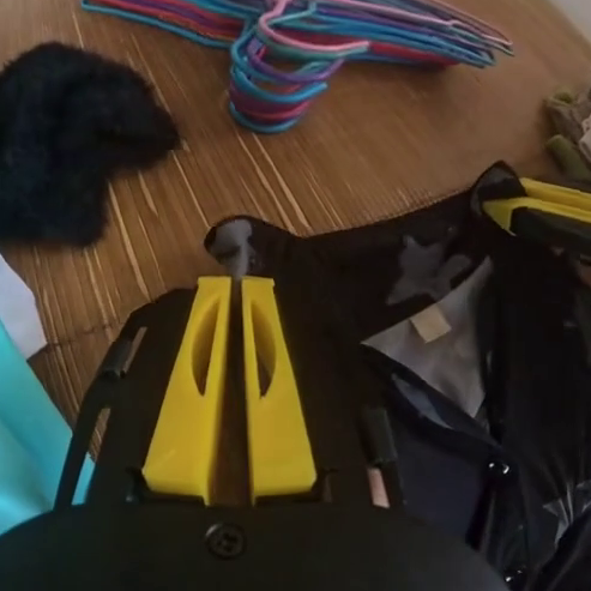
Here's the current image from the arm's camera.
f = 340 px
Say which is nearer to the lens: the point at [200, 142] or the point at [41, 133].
The point at [41, 133].
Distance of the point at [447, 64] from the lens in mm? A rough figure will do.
Around 357 mm.
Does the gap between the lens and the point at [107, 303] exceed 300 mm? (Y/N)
N.
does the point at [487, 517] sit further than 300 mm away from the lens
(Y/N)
N.
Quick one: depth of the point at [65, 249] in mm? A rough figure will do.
Around 205 mm.
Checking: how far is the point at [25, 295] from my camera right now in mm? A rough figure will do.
Around 178 mm.
